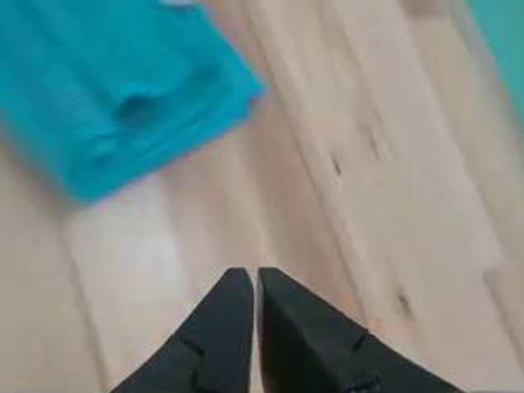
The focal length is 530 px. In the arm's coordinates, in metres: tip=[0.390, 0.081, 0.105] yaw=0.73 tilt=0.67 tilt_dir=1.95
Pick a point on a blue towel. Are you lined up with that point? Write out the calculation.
Blue towel: pixel (108, 77)
Going straight down, the gripper lands at: (145, 312)
Error right in the picture ≈ -0.021 m
Error up in the picture ≈ 0.106 m
Picture right, in the arm's axes = (cos(yaw), sin(yaw)) = (cos(0.73), sin(0.73)) = (0.745, 0.667)
Picture up, in the arm's axes = (-sin(yaw), cos(yaw)) = (-0.667, 0.745)
Move = error right × picture right + error up × picture up = -0.021 × (0.745, 0.667) + 0.106 × (-0.667, 0.745) = (-0.086, 0.065) m
New position = tip + move = (0.390, 0.081) + (-0.086, 0.065) = (0.304, 0.146) m
Distance to move = √((-0.086)² + 0.065²) = 0.108 m
Lined up (within 0.02 m)? 0.108 ≥ 0.02, so no
